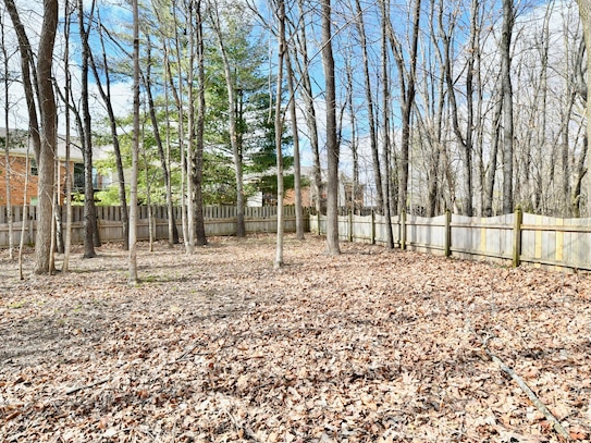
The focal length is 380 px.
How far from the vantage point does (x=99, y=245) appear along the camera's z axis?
45.4 ft

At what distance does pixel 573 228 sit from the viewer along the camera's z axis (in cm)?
610

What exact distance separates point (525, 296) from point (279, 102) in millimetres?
5856

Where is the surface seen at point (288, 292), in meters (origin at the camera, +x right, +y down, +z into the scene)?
(-0.09, 1.10, 5.92)

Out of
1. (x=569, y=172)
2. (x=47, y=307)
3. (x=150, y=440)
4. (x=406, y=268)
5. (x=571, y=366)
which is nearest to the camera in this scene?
(x=150, y=440)

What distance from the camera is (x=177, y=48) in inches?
447

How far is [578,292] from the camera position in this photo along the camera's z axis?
4844mm

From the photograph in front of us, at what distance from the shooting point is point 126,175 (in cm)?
2234

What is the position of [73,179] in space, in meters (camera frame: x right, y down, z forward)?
(-12.19, -2.34, 21.56)

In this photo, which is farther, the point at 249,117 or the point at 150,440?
the point at 249,117

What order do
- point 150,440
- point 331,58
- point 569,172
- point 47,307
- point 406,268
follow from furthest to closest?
1. point 569,172
2. point 331,58
3. point 406,268
4. point 47,307
5. point 150,440

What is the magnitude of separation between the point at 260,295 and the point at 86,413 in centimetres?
321

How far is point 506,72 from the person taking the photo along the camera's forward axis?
9.44 metres

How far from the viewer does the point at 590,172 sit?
6.18m

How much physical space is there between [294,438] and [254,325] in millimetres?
2071

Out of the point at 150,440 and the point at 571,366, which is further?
the point at 571,366

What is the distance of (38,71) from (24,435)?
25.5 ft

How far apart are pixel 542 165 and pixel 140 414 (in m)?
23.7

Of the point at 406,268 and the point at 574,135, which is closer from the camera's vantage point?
the point at 406,268

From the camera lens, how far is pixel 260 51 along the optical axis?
18.8 metres

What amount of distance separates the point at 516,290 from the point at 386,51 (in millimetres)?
9236

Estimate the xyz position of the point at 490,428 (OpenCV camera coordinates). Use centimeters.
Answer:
(117, 124, 222)

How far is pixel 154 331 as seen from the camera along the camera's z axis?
170 inches
